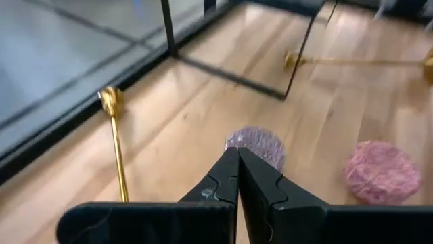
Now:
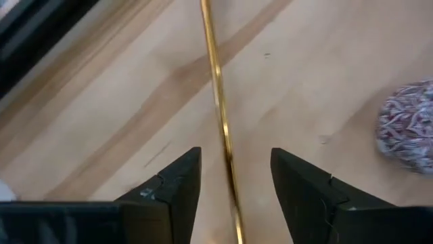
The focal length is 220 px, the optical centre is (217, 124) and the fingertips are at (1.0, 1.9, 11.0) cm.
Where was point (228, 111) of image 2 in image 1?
[129, 190]
